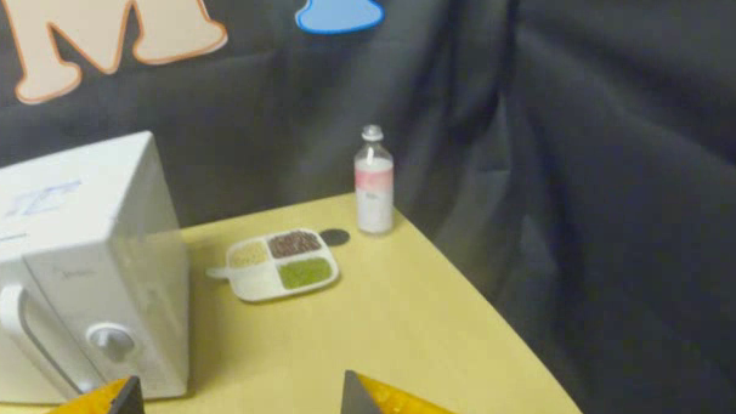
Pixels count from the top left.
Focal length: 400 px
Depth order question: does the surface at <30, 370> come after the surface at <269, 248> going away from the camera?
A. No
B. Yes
A. No
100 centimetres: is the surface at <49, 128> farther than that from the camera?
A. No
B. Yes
A. No
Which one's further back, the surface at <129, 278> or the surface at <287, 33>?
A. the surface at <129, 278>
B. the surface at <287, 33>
B. the surface at <287, 33>
